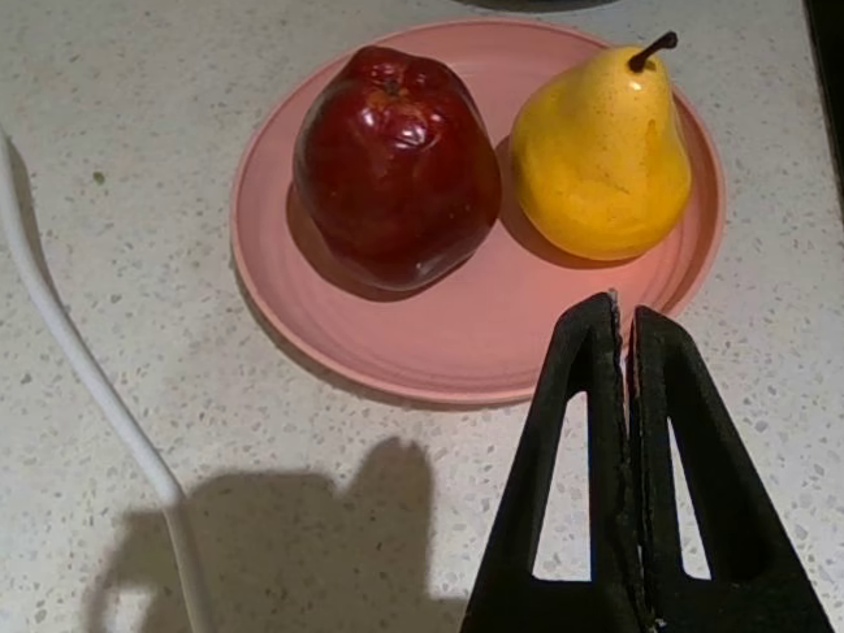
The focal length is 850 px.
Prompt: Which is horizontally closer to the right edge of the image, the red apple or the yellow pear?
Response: the yellow pear

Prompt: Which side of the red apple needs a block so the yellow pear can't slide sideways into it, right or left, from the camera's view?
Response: right

